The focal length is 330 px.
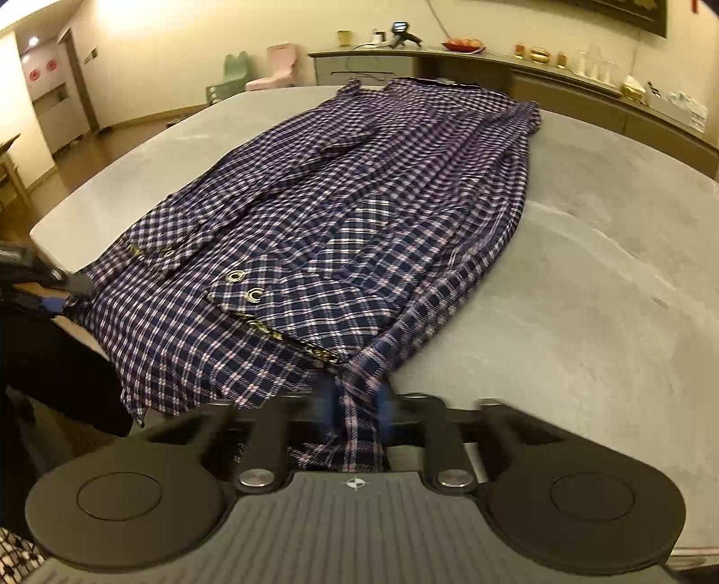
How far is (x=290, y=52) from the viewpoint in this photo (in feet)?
6.113

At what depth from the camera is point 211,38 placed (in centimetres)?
193.7

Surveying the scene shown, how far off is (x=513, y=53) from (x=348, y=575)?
2.177 m

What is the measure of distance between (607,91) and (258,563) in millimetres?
1947

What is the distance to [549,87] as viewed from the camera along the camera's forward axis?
1178 millimetres

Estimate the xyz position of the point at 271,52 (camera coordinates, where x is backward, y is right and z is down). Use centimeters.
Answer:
(-189.3, -69.2, -189.2)

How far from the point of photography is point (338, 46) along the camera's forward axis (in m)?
1.749

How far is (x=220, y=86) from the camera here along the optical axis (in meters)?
2.033

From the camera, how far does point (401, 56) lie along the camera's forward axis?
4.566ft

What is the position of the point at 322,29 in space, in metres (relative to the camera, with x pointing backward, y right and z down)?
(-1.687, -0.284, -1.886)

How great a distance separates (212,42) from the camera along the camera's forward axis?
6.476 feet

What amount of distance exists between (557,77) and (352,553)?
187.8cm

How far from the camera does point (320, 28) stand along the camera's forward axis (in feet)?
5.514

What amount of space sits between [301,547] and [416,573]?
0.74 inches

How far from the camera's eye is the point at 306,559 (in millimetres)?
41

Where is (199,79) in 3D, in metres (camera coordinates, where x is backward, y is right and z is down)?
(-2.312, -1.533, -2.113)
